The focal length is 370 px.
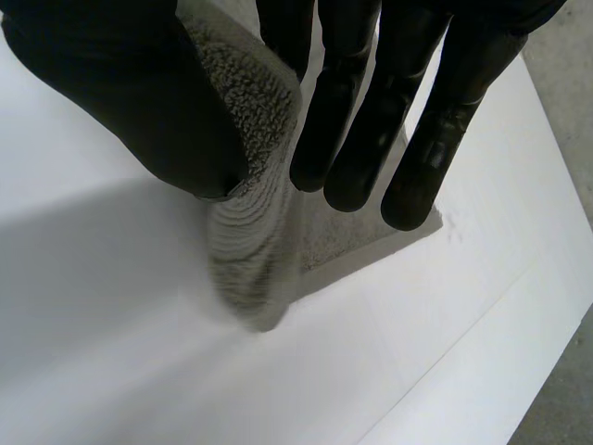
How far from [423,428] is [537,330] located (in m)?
0.25

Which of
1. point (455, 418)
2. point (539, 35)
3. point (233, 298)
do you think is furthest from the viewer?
point (539, 35)

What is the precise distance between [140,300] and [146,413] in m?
0.07

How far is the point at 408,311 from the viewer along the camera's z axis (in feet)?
1.13

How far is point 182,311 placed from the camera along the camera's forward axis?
23.3cm

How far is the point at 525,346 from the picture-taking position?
44.3 centimetres

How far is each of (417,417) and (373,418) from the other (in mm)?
53

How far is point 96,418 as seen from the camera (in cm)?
19.8

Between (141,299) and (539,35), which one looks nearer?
(141,299)

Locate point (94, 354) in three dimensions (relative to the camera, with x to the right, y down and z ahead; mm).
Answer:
(-111, 76, 203)

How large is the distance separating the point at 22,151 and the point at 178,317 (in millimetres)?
130

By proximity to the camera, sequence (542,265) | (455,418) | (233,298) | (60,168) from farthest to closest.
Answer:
(542,265) → (455,418) → (233,298) → (60,168)

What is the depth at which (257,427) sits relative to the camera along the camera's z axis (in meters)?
0.24

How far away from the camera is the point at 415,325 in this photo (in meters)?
0.35

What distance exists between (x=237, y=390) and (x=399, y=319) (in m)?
0.17

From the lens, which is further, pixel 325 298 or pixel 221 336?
pixel 325 298

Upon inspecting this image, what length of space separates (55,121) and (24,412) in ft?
0.52

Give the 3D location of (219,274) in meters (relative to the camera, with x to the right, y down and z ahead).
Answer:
(-0.050, 0.037, 0.247)

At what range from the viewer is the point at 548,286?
1.660 ft

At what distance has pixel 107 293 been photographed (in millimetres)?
211

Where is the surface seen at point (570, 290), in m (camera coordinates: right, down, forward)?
(0.415, 0.107, 0.542)

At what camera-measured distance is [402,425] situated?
31.3 centimetres
